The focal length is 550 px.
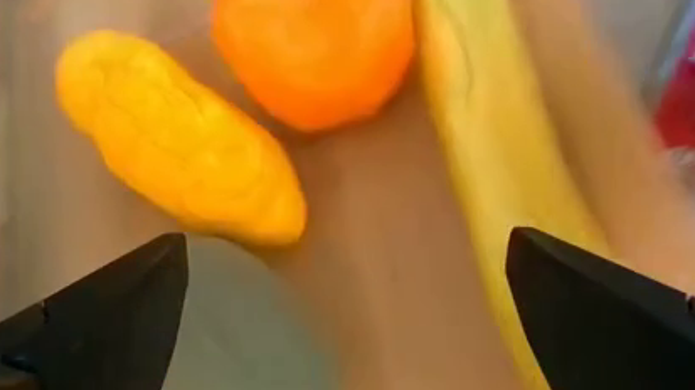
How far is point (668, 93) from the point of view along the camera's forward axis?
131 mm

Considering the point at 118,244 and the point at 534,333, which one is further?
the point at 118,244

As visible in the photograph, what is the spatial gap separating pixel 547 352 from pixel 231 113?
0.12 metres

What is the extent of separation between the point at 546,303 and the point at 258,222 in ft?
0.35

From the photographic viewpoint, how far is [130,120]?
0.605ft

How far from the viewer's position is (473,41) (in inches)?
6.57

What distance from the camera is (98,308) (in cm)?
7.1

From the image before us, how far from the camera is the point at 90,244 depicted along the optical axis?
0.750 feet

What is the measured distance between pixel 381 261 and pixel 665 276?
3.51 inches

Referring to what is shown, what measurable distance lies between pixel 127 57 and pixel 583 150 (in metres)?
0.16

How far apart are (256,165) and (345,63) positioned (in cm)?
4.3

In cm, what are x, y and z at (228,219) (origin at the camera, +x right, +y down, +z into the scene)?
(-3.9, 0.8, 17.9)

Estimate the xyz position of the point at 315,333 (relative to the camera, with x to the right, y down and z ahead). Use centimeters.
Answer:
(-1.2, 4.9, 19.8)

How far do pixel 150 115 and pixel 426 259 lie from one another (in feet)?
0.35

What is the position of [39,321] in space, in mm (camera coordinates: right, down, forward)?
(-39, 16, 67)

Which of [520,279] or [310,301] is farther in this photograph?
[310,301]

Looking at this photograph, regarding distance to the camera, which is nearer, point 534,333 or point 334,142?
point 534,333

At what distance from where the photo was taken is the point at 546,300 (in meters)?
0.10

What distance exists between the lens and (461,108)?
17.3 centimetres

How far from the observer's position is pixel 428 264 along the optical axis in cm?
19.6

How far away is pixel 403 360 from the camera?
189 mm
